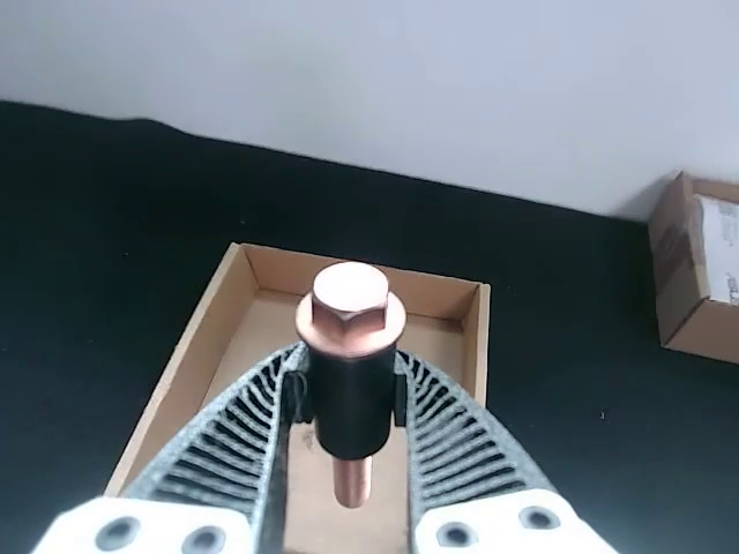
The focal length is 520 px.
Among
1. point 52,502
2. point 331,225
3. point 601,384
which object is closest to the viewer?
point 52,502

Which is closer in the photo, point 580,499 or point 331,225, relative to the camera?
point 580,499

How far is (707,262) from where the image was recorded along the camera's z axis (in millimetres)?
309

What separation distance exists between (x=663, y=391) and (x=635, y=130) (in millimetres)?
167

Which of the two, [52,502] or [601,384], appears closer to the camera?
[52,502]

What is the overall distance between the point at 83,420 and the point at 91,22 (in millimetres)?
283

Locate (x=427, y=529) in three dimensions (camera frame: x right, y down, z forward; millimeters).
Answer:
(9, 37, 75)

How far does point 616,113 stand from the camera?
1.113 feet

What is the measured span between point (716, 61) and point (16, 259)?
0.456 metres

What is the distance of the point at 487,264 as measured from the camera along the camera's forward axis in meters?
0.369

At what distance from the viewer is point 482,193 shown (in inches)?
16.31

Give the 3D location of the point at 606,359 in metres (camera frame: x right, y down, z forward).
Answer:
(0.149, 0.056, 0.324)

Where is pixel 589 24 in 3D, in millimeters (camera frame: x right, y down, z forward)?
(129, -140, 301)

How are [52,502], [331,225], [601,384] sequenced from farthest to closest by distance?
[331,225] > [601,384] > [52,502]

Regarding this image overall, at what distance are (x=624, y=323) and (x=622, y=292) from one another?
26mm

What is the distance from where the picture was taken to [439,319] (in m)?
0.331

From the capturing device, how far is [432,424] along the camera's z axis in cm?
10.0

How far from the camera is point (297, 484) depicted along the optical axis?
26.7 cm

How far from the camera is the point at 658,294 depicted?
35.2 cm

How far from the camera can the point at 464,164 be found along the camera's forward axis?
39.9 centimetres

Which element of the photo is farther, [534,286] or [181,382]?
[534,286]

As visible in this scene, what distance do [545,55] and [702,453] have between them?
0.247 m

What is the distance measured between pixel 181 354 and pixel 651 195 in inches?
13.17
